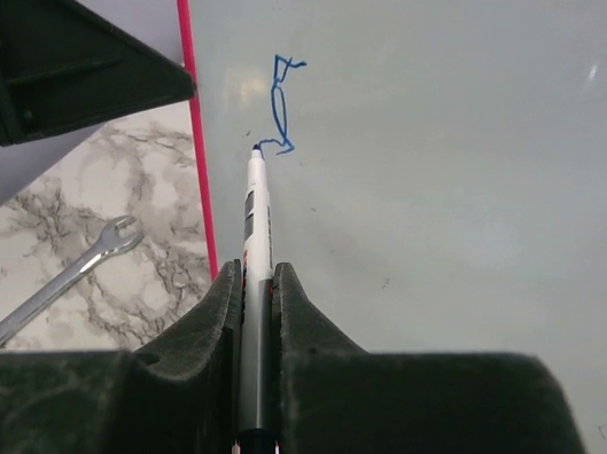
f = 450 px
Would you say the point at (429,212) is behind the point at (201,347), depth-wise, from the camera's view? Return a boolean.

true

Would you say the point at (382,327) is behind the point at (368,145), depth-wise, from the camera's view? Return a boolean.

true

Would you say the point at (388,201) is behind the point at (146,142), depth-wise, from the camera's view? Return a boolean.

false

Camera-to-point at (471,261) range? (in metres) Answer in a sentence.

In camera coordinates, the point at (471,261) has a depth of 0.222 m.

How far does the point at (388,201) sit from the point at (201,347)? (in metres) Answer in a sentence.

A string stretched from the point at (201,347) to the point at (388,201) would measure 0.151 m.

